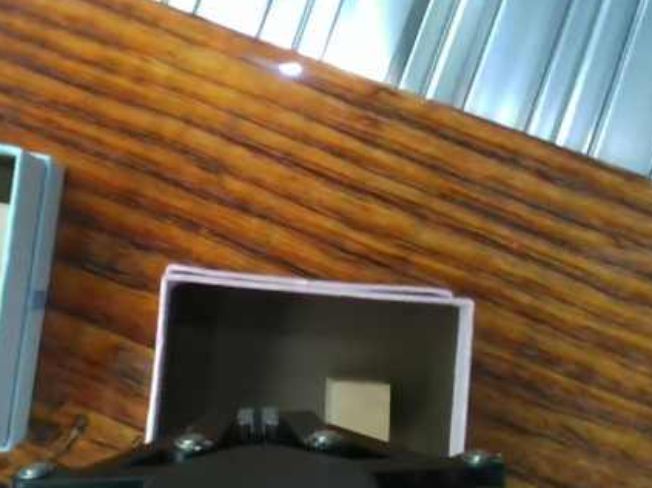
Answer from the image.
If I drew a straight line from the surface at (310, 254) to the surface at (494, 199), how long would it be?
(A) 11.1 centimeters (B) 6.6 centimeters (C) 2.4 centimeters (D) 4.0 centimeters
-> (A) 11.1 centimeters
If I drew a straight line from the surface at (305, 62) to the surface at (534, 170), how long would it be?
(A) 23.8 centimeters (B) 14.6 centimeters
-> (B) 14.6 centimeters
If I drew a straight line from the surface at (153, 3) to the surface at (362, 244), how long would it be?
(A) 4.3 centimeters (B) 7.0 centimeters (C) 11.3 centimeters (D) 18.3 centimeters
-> (D) 18.3 centimeters
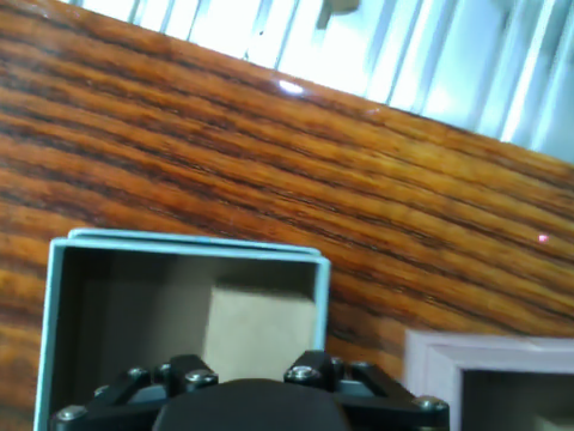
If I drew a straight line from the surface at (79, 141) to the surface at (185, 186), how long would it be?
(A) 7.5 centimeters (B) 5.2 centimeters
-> (A) 7.5 centimeters
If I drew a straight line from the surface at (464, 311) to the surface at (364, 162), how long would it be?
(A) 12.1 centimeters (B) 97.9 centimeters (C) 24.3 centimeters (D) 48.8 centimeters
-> (A) 12.1 centimeters
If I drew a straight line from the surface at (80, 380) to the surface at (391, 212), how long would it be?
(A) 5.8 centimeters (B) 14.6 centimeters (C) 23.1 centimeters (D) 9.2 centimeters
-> (C) 23.1 centimeters
